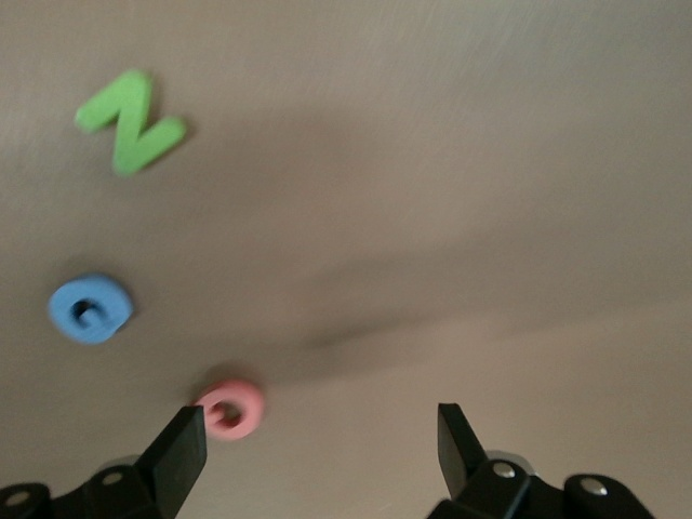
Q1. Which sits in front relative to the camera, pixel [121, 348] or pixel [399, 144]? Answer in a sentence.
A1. Checking pixel [121, 348] against pixel [399, 144], the one with less depth is pixel [399, 144].

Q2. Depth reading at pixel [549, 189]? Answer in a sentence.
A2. The distance from the camera to pixel [549, 189] is 19 centimetres.

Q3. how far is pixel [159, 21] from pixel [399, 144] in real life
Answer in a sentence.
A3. The distance from pixel [399, 144] to pixel [159, 21] is 10 centimetres.

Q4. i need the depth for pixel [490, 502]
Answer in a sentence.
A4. The range from the camera to pixel [490, 502] is 9 centimetres.

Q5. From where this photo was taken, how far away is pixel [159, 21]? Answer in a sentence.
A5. In camera coordinates, pixel [159, 21] has a depth of 16 centimetres.

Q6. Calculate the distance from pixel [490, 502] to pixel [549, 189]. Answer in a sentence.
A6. The segment joining pixel [490, 502] and pixel [549, 189] has a length of 14 centimetres.

